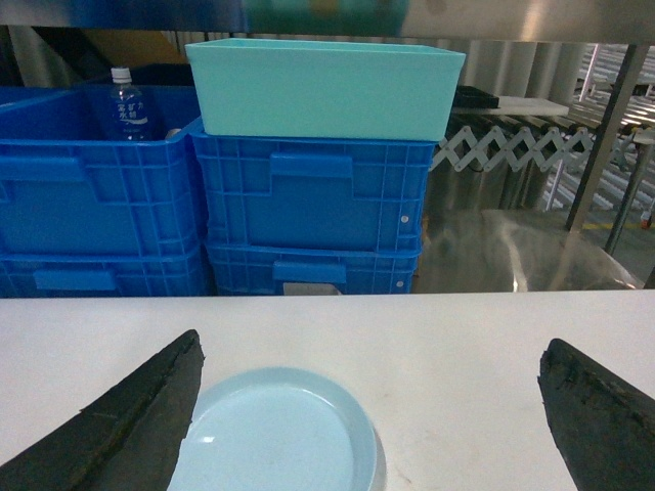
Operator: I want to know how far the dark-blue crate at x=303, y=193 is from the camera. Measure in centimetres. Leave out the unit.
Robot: 54.8
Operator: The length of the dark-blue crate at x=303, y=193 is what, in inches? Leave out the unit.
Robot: 11.5
